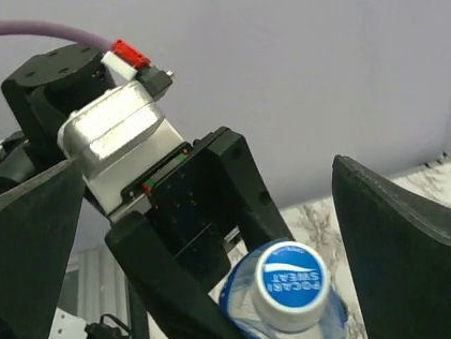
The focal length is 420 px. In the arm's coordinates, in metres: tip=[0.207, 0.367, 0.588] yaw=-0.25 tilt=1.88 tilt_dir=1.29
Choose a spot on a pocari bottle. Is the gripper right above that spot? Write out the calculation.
Pocari bottle: pixel (277, 296)
Going straight down, the gripper lands at: (236, 329)
Error right in the image ~ 0.021 m
Error up in the image ~ -0.016 m, ignoring height (the point only appears above the landing spot because of the viewpoint)
Image right, in the arm's axes = (cos(yaw), sin(yaw)) = (cos(-0.25), sin(-0.25)) = (0.969, -0.247)
Image up, in the arm's axes = (-sin(yaw), cos(yaw)) = (0.247, 0.969)
Move = error right * image right + error up * image up = 0.021 * (0.969, -0.247) + (-0.016) * (0.247, 0.969) = (0.016, -0.021) m
Target = tip + move = (0.207, 0.367) + (0.016, -0.021) = (0.223, 0.346) m
Length of the move = sqrt(0.016**2 + (-0.021)**2) = 0.026 m
Lined up (within 0.02 m)? 0.026 >= 0.02, so no
